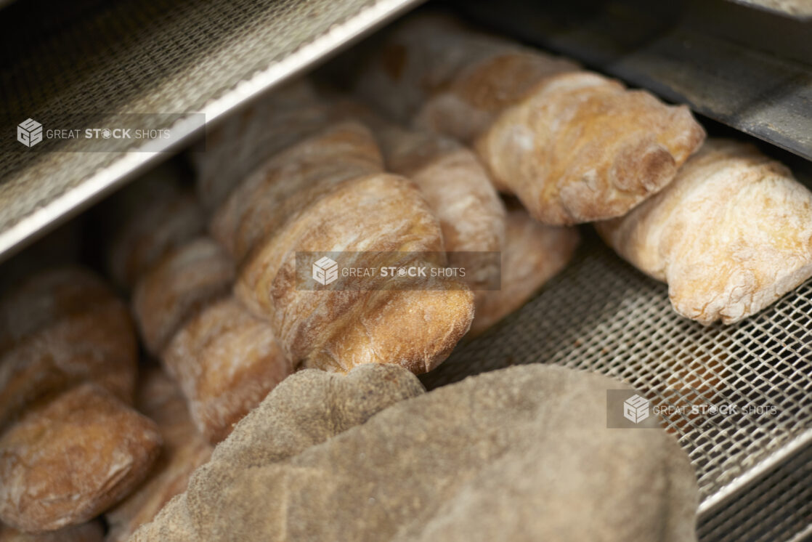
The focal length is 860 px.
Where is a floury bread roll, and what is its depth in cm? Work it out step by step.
Position in the image: (534, 119)
Endpoints: (378, 59), (673, 176)
Apparent size = √((673 - 378)² + (176 - 59)²) = 317 px
Actual size ≈ 20.0 cm
Depth = focal length × actual size / apparent size = 860 × 20.0 / 317 = 54.3 cm
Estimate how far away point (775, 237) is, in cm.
46.0
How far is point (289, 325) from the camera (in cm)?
47.7
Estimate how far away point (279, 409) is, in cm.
42.5
